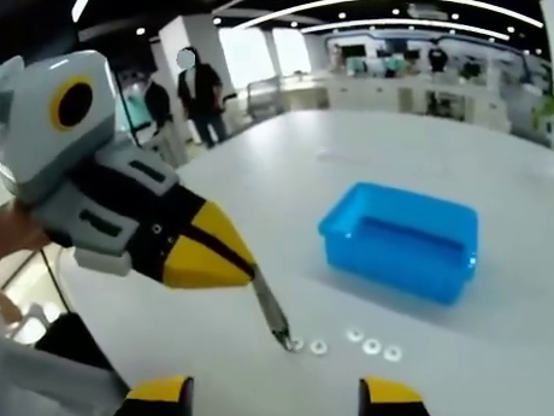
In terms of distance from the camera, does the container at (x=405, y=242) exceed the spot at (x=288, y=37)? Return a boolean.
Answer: False
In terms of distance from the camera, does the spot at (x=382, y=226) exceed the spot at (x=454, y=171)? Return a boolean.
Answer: False
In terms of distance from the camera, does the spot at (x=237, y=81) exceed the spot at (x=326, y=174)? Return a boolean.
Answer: True
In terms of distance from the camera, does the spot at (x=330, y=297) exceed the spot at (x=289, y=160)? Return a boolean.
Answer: False
